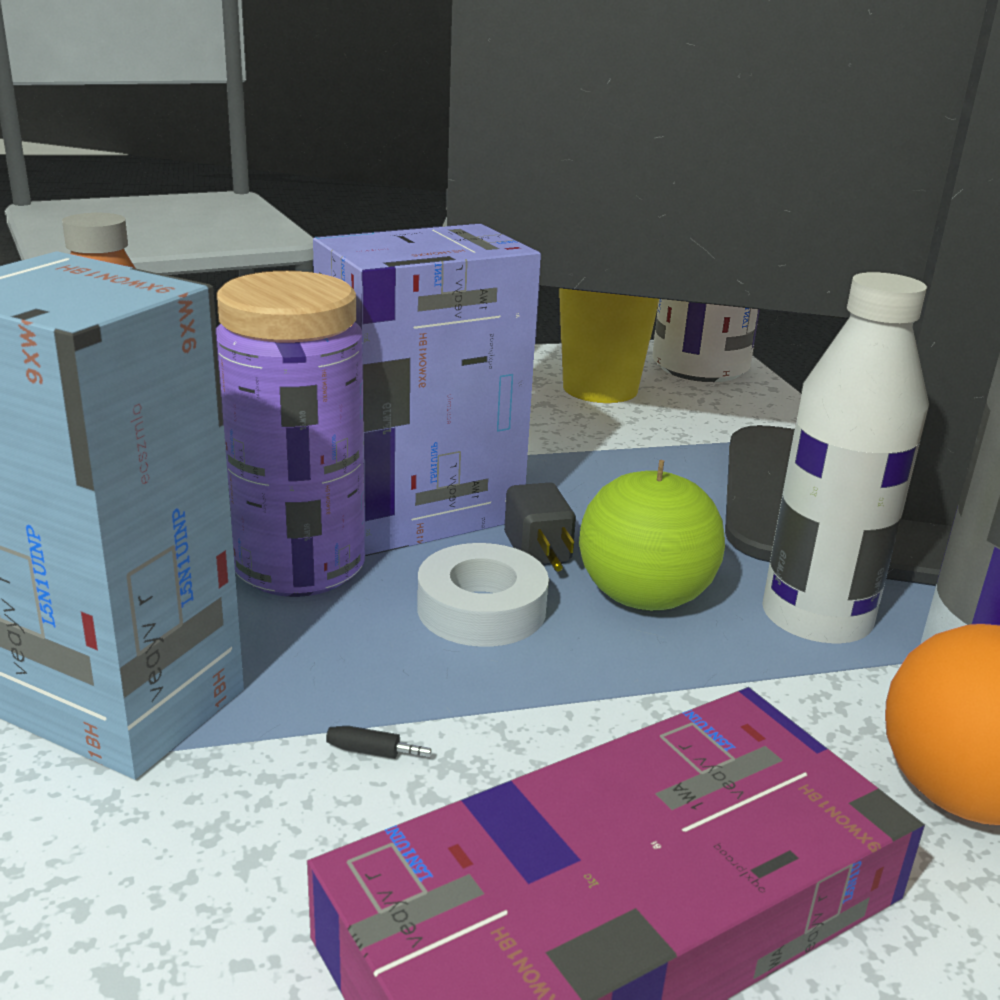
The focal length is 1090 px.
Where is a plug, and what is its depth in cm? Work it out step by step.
Position in the image: (371, 742)
Edge pixels: (326, 734), (431, 752)
Apparent span = √((431 − 326)² + (752 − 734)²) = 107 px
Actual span ≈ 4.2 cm
Depth = focal length × actual span ÷ apparent span = 1090 × 4.2 ÷ 107 = 42.8 cm
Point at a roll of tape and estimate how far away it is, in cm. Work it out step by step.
Position in the image: (477, 610)
Edge pixels: (418, 595), (546, 595)
Apparent span = 546 − 418 = 128 px
Actual span ≈ 5.9 cm
Depth = focal length × actual span ÷ apparent span = 1090 × 5.9 ÷ 128 = 50.2 cm
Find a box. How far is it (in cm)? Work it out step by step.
Position in the image: (440, 374)
Edge pixels: (421, 229), (475, 530)
Apparent span = √((475 − 421)² + (530 − 229)²) = 306 px
Actual span ≈ 16.1 cm
Depth = focal length × actual span ÷ apparent span = 1090 × 16.1 ÷ 306 = 57.3 cm
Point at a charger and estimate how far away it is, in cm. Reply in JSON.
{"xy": [540, 523], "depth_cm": 54.9}
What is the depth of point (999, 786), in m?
0.379
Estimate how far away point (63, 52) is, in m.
1.799
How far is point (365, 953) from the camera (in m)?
0.304
